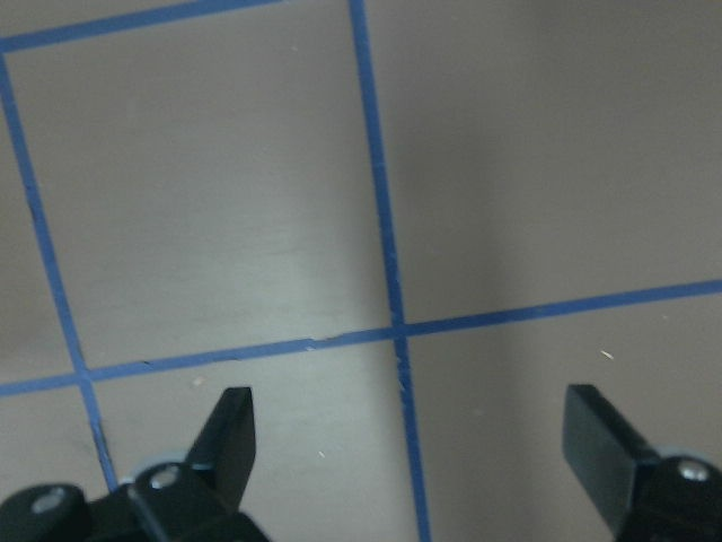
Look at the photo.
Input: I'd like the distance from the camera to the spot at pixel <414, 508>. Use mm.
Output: The camera is 385 millimetres from the spot at pixel <414, 508>.
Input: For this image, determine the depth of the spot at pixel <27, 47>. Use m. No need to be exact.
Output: Depth: 0.35 metres.
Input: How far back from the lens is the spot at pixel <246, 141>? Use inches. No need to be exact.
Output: Close to 14 inches.
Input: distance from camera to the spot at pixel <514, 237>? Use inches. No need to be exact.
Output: Around 14 inches.
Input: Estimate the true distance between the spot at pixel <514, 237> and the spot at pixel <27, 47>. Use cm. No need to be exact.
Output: Best guess: 35 centimetres.
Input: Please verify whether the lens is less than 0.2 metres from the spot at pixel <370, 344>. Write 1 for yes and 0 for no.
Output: 0
